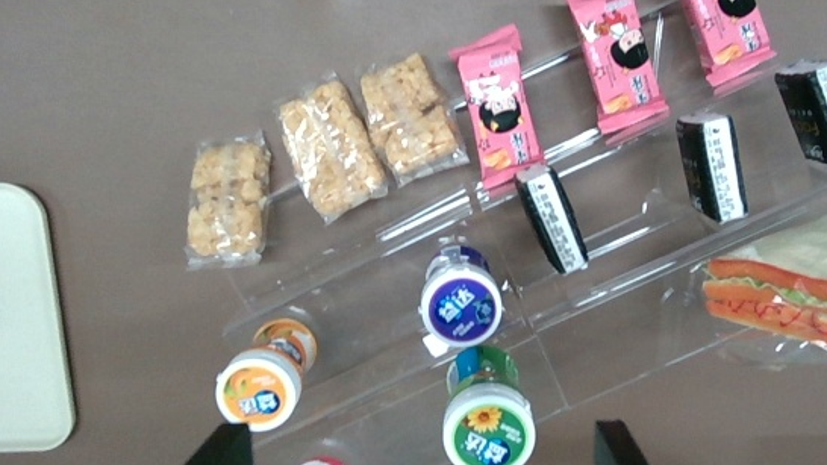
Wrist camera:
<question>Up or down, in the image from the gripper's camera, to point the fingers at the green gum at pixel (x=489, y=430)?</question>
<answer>That's a move down.</answer>
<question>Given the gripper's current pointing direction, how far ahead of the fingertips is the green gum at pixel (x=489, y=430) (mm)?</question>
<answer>Around 178 mm to go.</answer>
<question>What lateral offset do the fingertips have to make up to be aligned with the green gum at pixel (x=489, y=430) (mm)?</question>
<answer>23 mm to the right or so.</answer>
